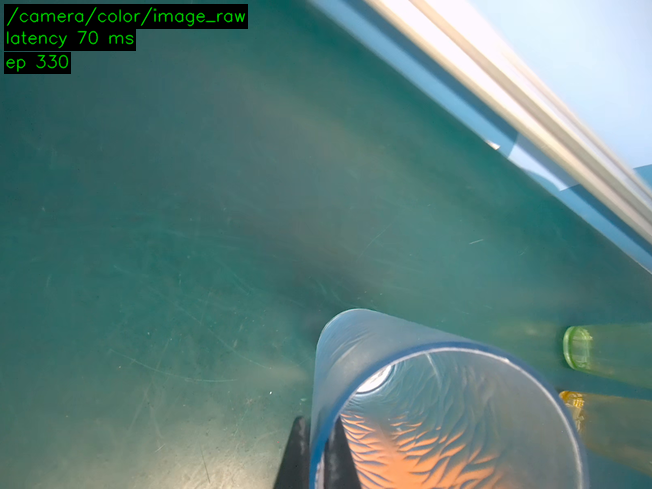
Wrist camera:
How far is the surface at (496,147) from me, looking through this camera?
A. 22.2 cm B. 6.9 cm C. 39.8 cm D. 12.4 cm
C
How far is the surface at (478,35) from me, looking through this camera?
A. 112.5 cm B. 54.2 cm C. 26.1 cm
C
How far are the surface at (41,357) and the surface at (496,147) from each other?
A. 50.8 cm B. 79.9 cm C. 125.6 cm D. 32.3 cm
A
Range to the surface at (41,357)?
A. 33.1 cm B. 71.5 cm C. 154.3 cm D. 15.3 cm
D
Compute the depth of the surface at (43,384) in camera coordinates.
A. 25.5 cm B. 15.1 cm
B
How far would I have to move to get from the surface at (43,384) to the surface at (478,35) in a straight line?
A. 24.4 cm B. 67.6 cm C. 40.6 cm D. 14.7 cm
C
